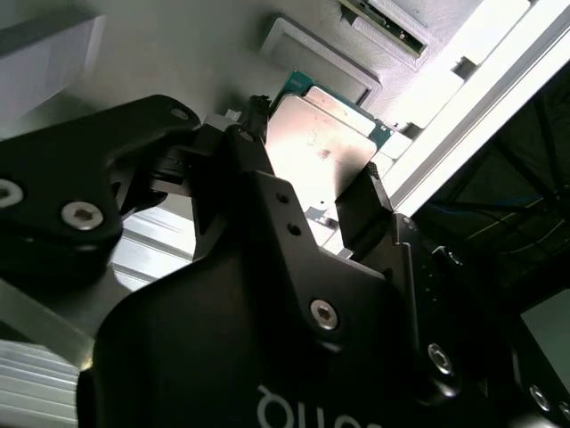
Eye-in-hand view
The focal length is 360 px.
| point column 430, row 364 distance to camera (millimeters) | 72 |
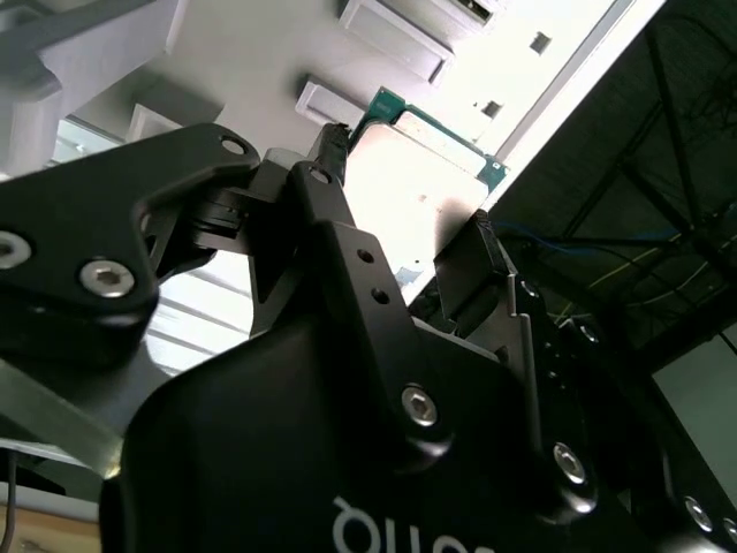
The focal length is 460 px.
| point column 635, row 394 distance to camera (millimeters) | 111 |
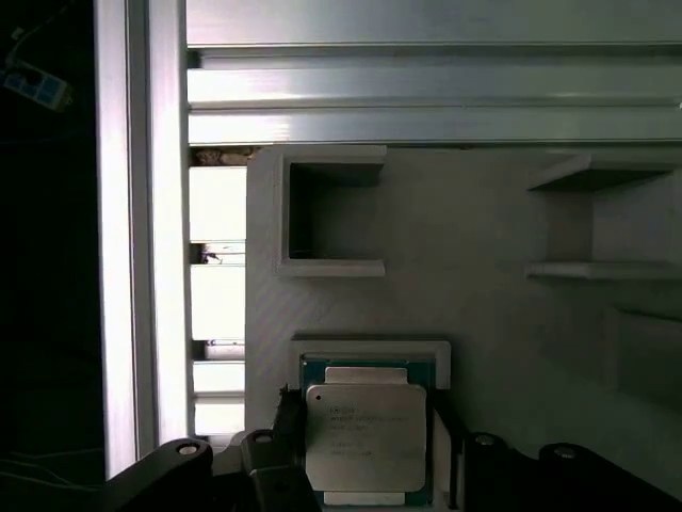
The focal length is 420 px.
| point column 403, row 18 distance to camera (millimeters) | 171 |
